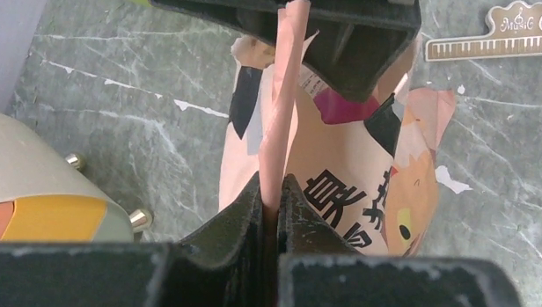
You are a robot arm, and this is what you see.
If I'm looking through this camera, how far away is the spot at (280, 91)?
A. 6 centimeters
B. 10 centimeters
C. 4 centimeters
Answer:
B
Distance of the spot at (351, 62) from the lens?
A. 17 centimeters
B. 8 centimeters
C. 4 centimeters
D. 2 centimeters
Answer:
A
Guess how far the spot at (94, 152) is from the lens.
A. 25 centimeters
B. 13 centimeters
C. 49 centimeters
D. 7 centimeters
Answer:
C
